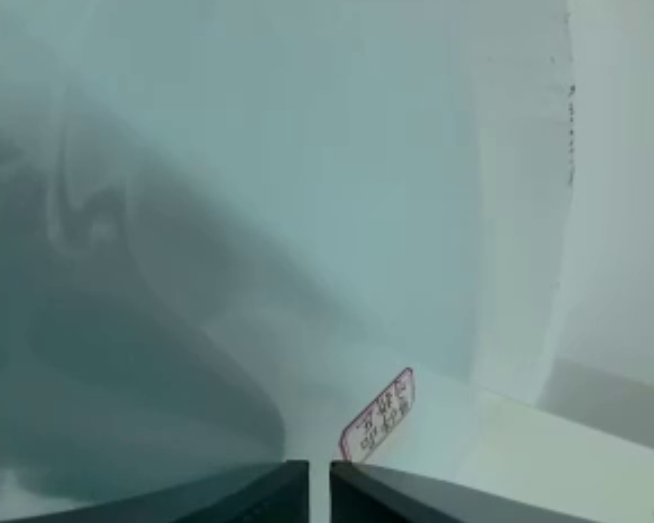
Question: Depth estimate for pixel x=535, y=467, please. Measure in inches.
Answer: ~9.4 inches

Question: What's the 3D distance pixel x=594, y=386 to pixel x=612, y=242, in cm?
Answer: ~22.0 centimetres

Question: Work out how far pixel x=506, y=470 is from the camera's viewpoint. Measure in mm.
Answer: ~245 millimetres

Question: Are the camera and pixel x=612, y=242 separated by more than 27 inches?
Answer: No

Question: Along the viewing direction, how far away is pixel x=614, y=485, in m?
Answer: ~0.197 metres

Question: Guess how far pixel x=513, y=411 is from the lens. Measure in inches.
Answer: ~11.6 inches

